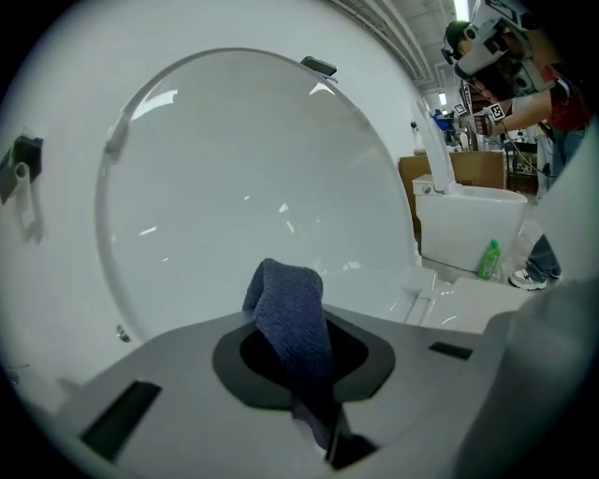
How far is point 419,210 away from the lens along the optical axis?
685mm

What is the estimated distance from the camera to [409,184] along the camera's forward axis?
951 millimetres

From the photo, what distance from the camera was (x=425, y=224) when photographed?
2.236ft

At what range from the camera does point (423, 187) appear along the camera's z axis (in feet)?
1.987

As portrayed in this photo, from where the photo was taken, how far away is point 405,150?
1.025m
